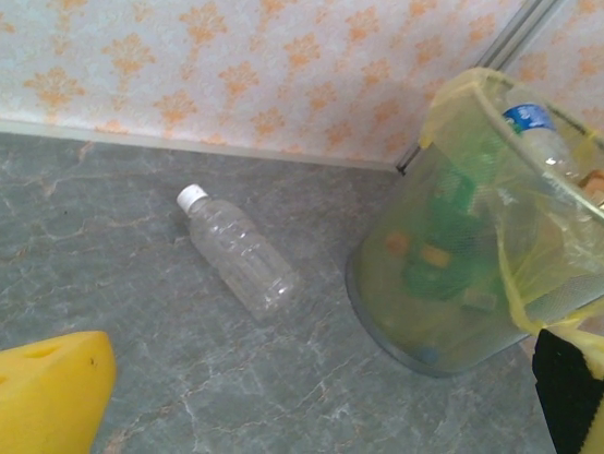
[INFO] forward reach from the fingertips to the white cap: 35.0 cm
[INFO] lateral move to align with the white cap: left by 14.1 cm
